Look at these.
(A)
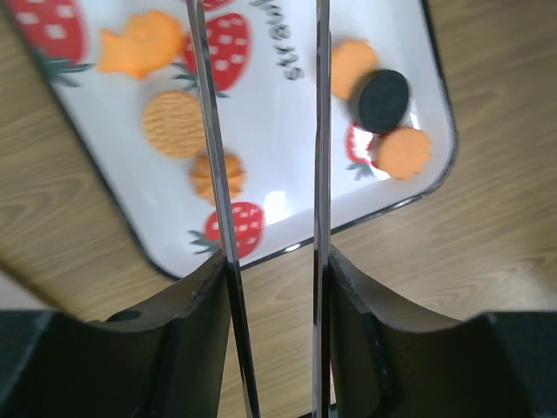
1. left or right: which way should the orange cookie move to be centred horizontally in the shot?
right
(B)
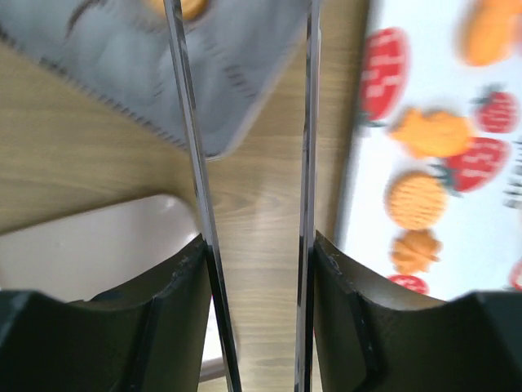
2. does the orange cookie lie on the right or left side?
right
